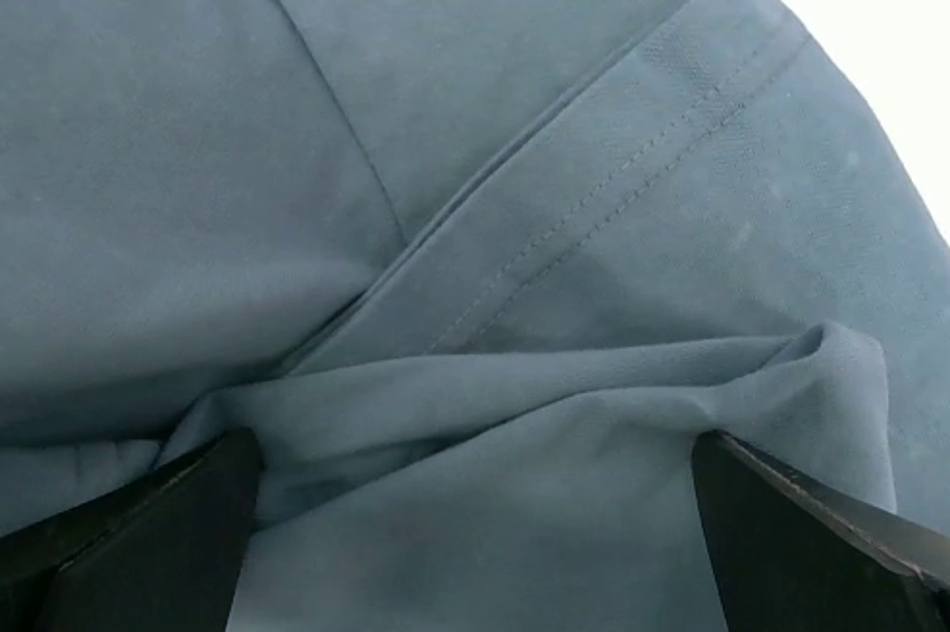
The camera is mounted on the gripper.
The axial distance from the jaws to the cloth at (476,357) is 2.2 centimeters.
